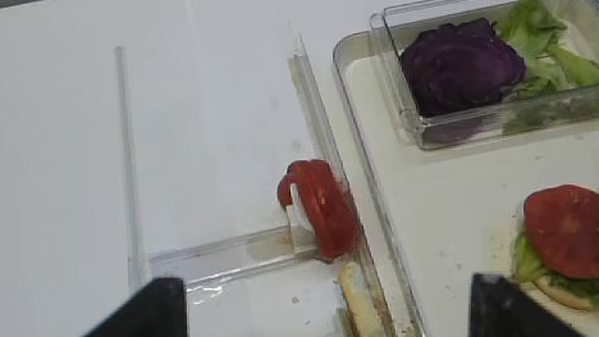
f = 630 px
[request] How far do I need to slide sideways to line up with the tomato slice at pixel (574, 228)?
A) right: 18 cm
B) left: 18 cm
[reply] A)
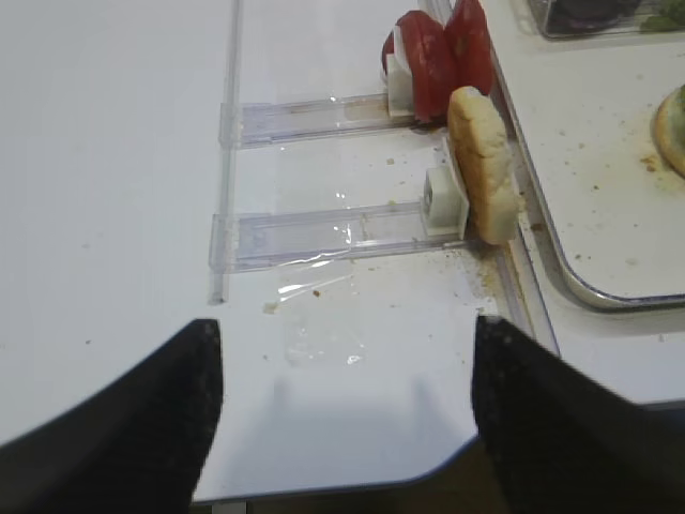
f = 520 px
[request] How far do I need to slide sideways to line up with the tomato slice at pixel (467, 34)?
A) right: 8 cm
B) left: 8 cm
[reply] A)
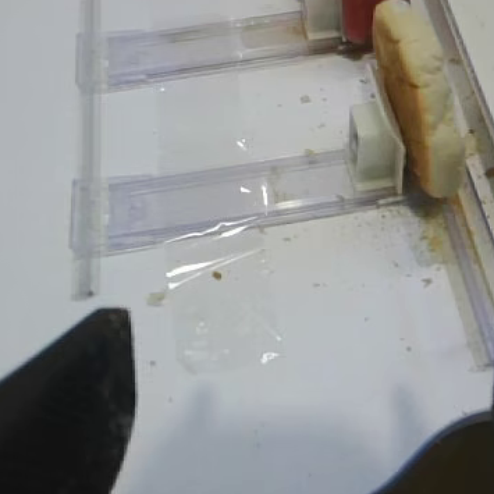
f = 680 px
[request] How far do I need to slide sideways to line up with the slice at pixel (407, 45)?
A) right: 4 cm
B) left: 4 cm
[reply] A)
